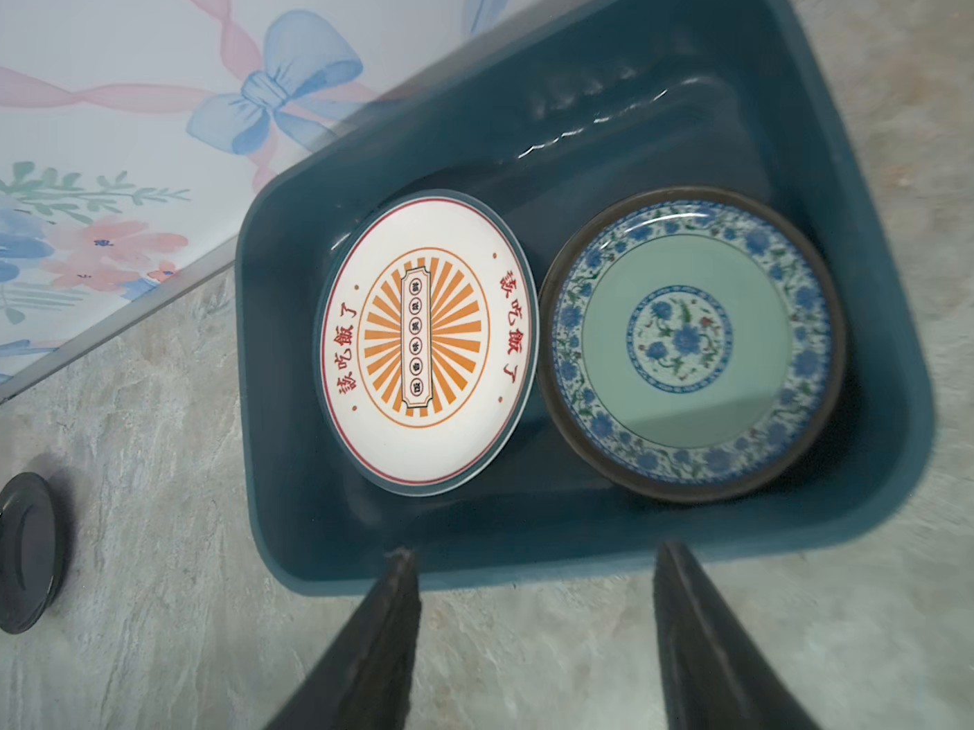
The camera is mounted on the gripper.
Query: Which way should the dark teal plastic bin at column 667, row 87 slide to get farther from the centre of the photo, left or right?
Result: right
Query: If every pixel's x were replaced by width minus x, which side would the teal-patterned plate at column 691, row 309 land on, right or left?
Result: left
